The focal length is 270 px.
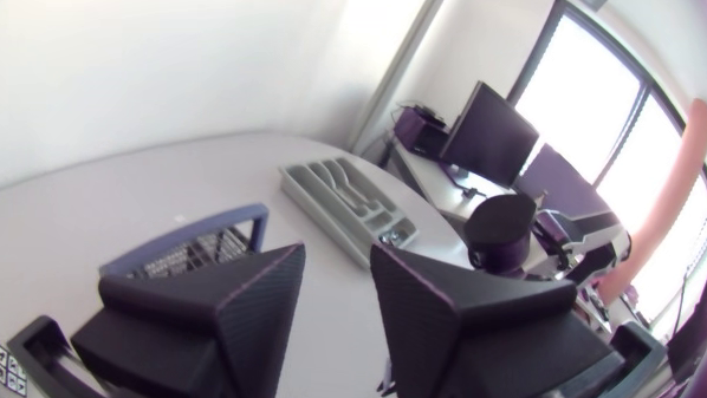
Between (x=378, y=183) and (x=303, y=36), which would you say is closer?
(x=303, y=36)

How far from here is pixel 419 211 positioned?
95.6 cm

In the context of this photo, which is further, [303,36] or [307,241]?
[303,36]

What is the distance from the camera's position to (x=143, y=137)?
1.736 feet

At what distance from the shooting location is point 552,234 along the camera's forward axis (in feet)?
0.70

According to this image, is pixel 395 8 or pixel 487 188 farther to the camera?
pixel 487 188

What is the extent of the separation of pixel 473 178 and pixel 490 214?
1608 mm

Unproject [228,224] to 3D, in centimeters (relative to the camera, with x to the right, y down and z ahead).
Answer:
(-13.3, 2.9, 26.4)

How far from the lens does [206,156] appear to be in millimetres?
649

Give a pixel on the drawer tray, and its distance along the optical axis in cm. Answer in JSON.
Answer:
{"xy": [349, 203], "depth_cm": 75.3}

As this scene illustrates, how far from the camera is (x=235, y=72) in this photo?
655 millimetres

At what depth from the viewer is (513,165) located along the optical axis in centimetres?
144.7

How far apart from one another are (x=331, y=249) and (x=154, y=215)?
1.310ft

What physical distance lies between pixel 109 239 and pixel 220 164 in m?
0.37

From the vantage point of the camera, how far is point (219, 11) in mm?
477

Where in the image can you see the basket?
(195, 246)

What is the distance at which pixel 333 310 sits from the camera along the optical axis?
19.04 inches

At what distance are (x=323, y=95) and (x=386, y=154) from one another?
659 millimetres

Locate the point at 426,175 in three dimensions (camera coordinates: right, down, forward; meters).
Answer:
(0.369, -0.116, 1.319)
